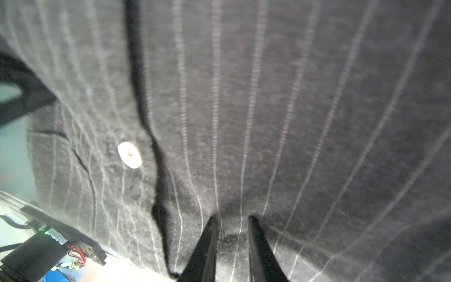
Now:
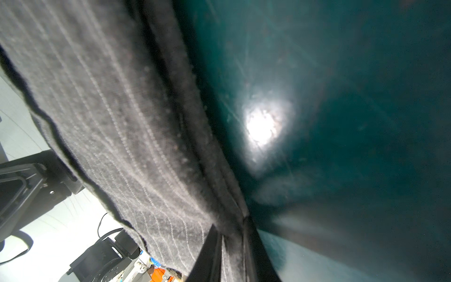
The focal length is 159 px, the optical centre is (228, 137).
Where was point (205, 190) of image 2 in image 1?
moved
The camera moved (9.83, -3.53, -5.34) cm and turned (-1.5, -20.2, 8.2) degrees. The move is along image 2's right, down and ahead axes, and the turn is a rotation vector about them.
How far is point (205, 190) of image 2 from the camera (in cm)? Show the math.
In image 1: it moved, so can't triangulate
Depth by eye ≈ 7.0 cm
